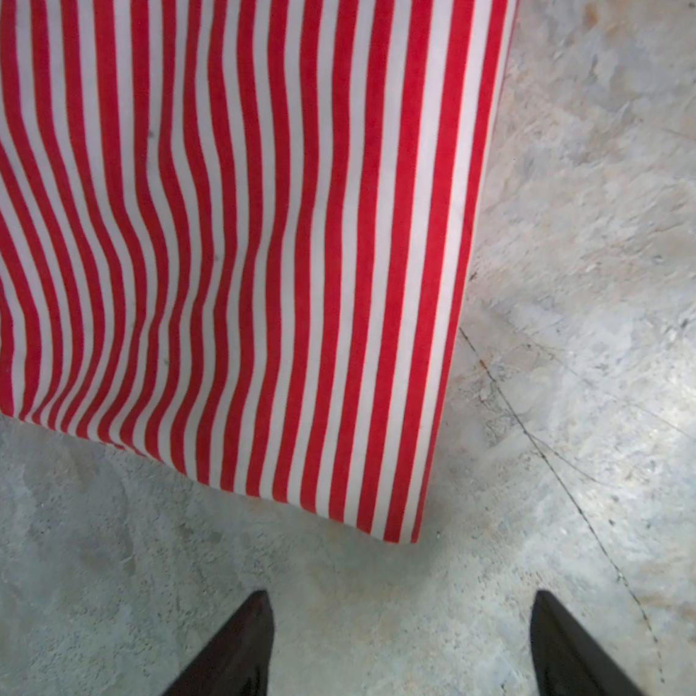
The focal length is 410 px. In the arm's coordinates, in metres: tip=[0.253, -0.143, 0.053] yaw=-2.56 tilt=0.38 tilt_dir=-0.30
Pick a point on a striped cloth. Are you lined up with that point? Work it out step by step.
Striped cloth: at (163, 264)
Spot straight below the gripper: (432, 506)
Gap right in the image ≈ -0.096 m
Gap up in the image ≈ 0.076 m
Image right, in the arm's axes = (cos(yaw), sin(yaw)) = (cos(-2.56), sin(-2.56)) = (-0.836, -0.549)
Image up, in the arm's axes = (-sin(yaw), cos(yaw)) = (0.549, -0.836)
Move = gap right * image right + gap up * image up = -0.096 * (-0.836, -0.549) + 0.076 * (0.549, -0.836) = (0.122, -0.011) m
Goal = tip + move = (0.253, -0.143) + (0.122, -0.011) = (0.375, -0.154) m
Length of the move = sqrt(0.122^2 + (-0.011)^2) = 0.122 m
Lined up (within 0.02 m)? 0.122 >= 0.02, so no
